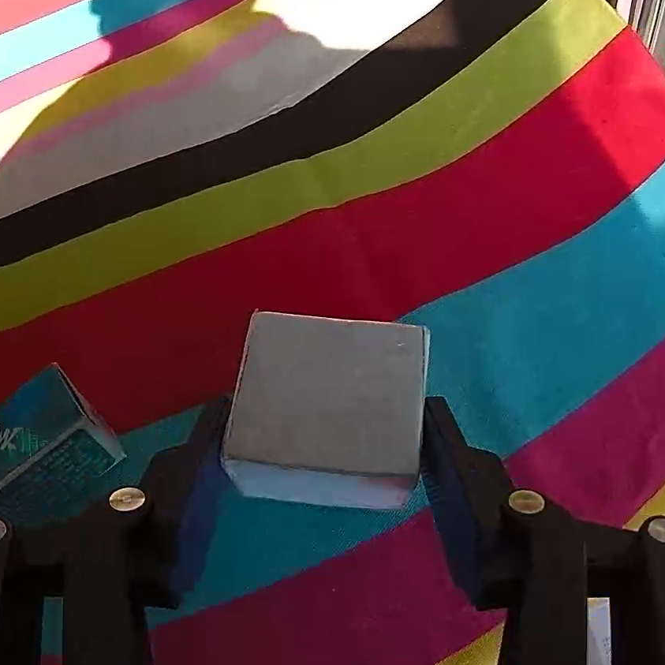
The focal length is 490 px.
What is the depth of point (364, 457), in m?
0.096
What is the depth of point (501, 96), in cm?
22.9
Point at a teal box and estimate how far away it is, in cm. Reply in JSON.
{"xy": [9, 460], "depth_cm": 10.4}
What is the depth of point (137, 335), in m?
0.171
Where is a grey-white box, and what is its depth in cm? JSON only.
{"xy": [329, 405], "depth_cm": 10.4}
